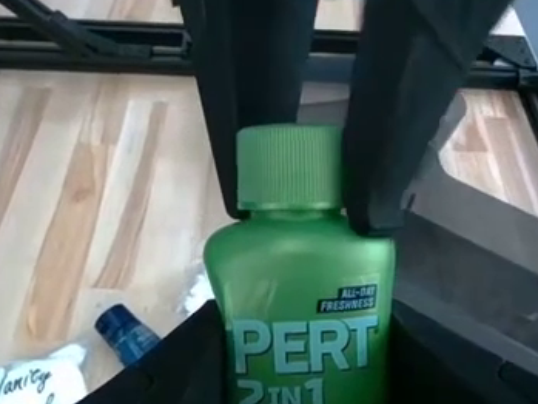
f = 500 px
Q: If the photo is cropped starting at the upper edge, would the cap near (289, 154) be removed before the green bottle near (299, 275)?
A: yes
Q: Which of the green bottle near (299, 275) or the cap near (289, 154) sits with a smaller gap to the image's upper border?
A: the cap
